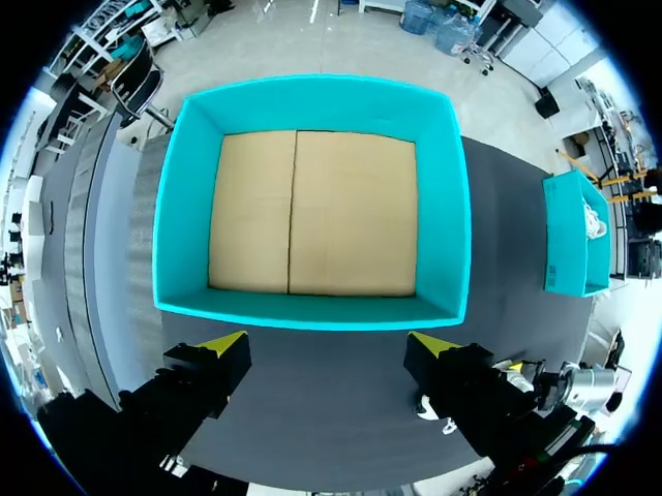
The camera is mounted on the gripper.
[request] camera to the surface at (395, 169) distance pls
[reply] 13.5 inches
[request] camera to the surface at (425, 114) distance pls
[reply] 10.1 inches
[request] camera to the surface at (296, 241) distance pls
[reply] 13.4 inches
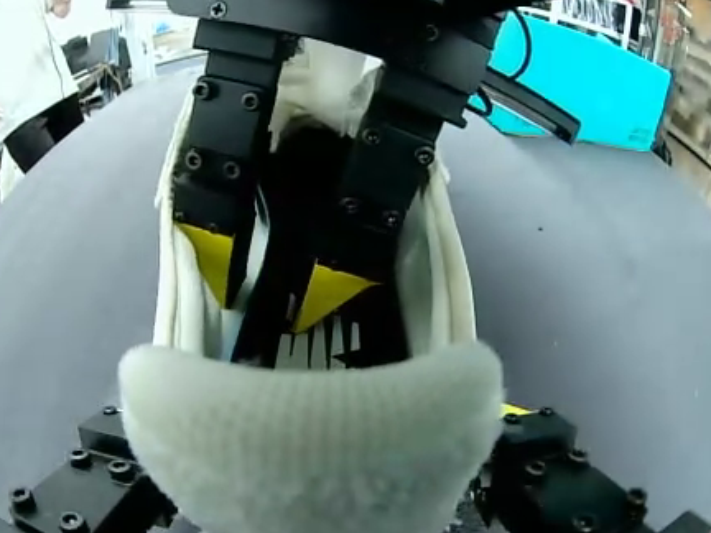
[request] camera to the surface at (580, 180) distance pls
[reply] 11.1 inches
[request] camera to the surface at (422, 127) distance pls
[reply] 3.3 inches
[request] camera to the surface at (489, 510) distance pls
[reply] 2.6 inches
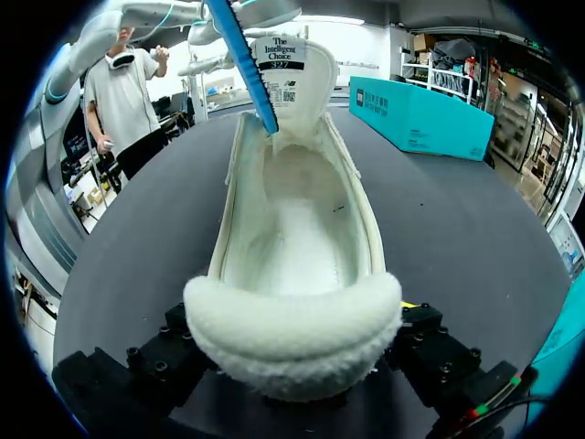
[request] camera to the surface at (228, 82) distance pls
[reply] 117.2 inches
[request] camera to the surface at (184, 181) distance pls
[reply] 11.2 inches
[request] camera to the surface at (216, 96) distance pls
[reply] 117.6 inches
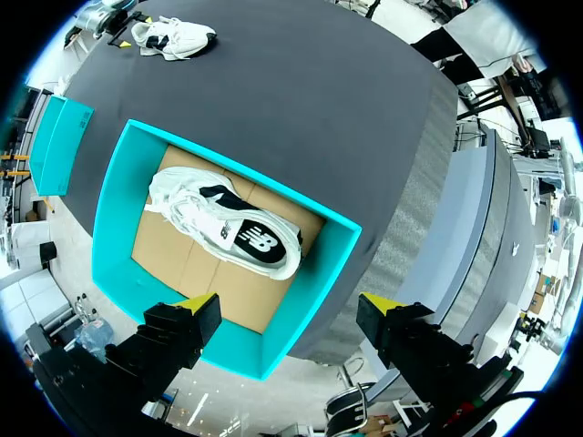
[request] camera to the surface at (264, 180) distance pls
[reply] 8.2 inches
[request] camera to the surface at (324, 347) distance pls
[reply] 15.7 inches
[request] camera to the surface at (225, 84) distance pls
[reply] 12.3 inches
